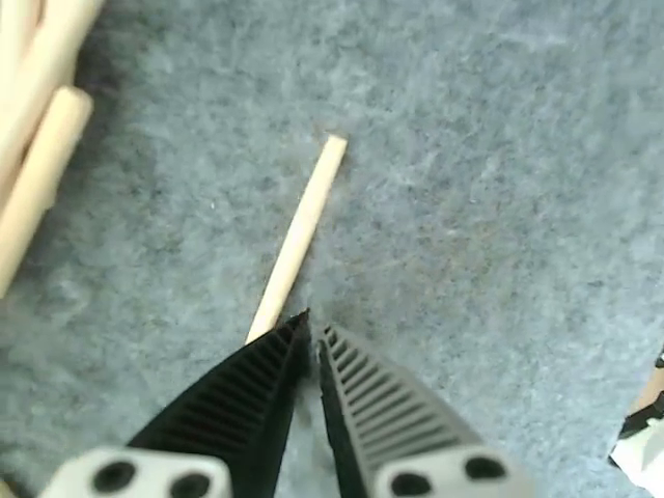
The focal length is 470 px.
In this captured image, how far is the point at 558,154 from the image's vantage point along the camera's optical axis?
0.386ft

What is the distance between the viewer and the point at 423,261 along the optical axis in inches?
4.95

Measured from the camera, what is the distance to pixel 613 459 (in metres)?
0.198

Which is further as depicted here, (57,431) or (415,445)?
(57,431)

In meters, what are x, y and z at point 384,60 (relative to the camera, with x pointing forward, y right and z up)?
(0.096, 0.011, 0.038)

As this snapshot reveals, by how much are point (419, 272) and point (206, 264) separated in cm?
5.6

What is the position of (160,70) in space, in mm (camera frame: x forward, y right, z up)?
(88, -32, 33)

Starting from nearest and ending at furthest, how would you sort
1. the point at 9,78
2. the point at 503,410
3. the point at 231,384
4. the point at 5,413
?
the point at 9,78
the point at 231,384
the point at 5,413
the point at 503,410

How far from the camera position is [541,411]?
0.173 meters

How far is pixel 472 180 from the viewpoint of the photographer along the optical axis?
11.6 centimetres

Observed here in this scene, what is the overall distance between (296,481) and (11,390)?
0.093m

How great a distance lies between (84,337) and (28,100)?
5.9 cm

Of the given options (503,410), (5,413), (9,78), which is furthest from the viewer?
(503,410)

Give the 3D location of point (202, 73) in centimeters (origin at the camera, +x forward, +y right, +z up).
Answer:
(9.0, -2.5, 3.3)

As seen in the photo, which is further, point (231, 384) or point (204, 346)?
point (204, 346)

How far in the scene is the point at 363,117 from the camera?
101 millimetres

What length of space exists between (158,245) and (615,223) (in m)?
0.124

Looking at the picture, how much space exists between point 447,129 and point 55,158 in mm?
80

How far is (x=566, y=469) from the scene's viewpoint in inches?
7.83

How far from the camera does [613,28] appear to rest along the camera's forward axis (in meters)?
0.104

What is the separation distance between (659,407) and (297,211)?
0.617 feet

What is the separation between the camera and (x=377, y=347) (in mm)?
138

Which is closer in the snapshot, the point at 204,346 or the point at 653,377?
the point at 204,346
